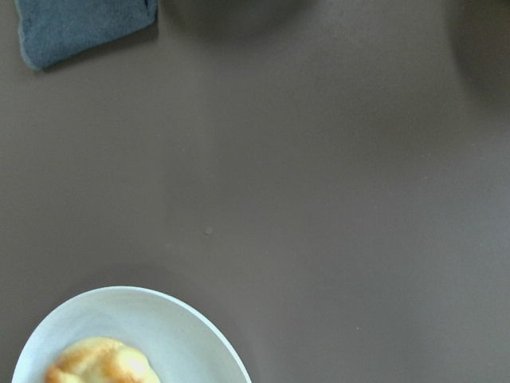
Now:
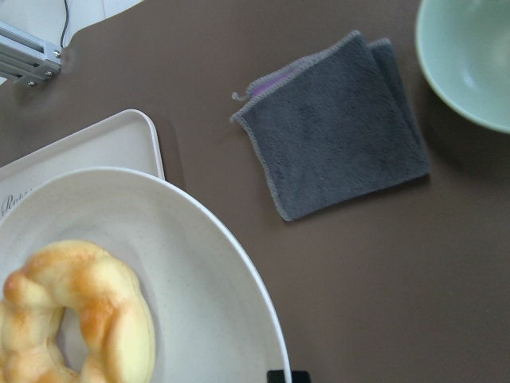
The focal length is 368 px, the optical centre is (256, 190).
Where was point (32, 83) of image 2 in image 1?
out of view
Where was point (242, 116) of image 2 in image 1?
out of view
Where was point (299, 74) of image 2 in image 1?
out of view
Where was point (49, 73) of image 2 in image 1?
out of view
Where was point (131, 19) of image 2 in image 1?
out of view
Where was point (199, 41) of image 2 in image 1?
out of view
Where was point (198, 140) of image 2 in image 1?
out of view
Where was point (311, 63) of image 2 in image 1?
out of view
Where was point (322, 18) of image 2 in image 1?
out of view
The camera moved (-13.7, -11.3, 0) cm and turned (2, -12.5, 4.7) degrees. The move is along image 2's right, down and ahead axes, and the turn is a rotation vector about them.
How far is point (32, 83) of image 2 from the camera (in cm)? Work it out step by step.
Same point in image 1: out of view, so can't triangulate
Depth ≈ 48.3 cm
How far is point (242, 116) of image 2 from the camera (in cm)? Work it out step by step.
Same point in image 1: out of view, so can't triangulate
Depth ≈ 34.6 cm
